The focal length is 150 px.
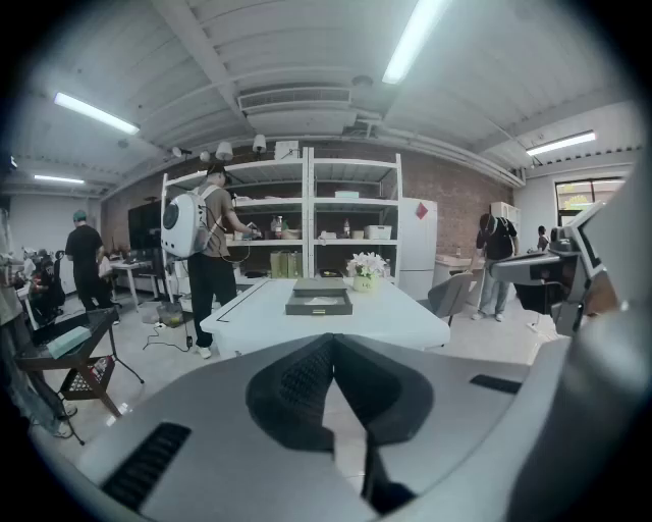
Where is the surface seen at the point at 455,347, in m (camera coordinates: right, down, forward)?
(1.397, 0.949, 1.267)

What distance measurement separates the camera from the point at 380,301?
63.0 centimetres

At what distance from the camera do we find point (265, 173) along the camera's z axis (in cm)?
164.6

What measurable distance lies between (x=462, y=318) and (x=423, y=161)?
101.40 inches

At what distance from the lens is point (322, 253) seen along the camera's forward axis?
7.167 ft

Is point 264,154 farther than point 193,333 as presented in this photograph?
Yes

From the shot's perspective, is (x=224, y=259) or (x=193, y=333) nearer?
(x=224, y=259)

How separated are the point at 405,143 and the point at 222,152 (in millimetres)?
2409

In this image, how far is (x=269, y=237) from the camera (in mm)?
1568

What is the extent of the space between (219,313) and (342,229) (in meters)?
1.89

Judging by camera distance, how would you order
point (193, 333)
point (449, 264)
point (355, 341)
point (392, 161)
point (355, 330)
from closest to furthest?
1. point (355, 341)
2. point (355, 330)
3. point (193, 333)
4. point (449, 264)
5. point (392, 161)

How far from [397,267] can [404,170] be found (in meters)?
1.65

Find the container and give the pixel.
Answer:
(319, 301)

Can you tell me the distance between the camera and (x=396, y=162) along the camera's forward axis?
1.42 meters

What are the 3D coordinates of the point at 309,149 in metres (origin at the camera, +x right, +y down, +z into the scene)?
(-0.198, -1.155, 1.387)

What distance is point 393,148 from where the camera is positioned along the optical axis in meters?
2.02

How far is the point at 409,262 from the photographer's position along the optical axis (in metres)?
1.66

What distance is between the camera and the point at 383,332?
1.323 ft
